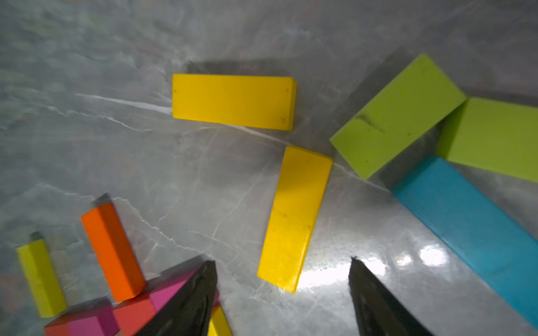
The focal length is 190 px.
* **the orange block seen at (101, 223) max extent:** 3.5 inches
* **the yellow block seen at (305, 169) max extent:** 3.6 inches
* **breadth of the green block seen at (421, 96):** 1.2 inches
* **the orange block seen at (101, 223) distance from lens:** 7.2 inches
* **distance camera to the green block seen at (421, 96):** 3.8 inches
